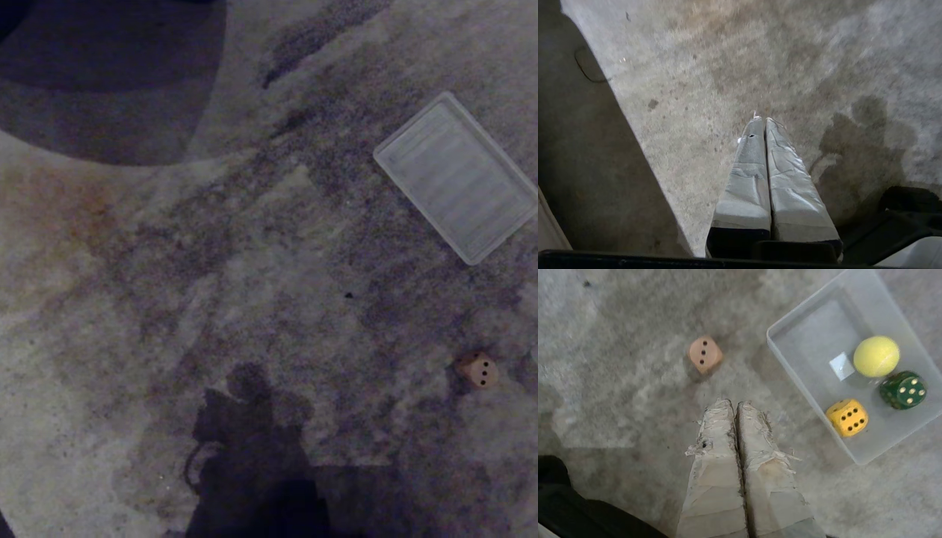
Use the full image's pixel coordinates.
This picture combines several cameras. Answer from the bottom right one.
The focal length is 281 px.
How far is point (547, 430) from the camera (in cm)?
53.7
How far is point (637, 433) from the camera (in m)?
0.53
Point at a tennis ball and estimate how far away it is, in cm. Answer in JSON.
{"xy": [876, 355], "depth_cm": 43.5}
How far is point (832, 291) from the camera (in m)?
0.47
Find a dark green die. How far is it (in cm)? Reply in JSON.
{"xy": [903, 389], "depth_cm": 44.6}
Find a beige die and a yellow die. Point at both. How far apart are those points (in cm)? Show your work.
Beige die: at (704, 353), depth ≈ 45.6 cm
Yellow die: at (847, 417), depth ≈ 45.5 cm
Gap in the image plane ≈ 25.4 cm
Depth gap = 45.6 - 45.5 = 0.1 cm
Straight-line distance = √(gap in the image plane² + depth gap²) = √(25.4² + 0.1²) = 25.4 cm
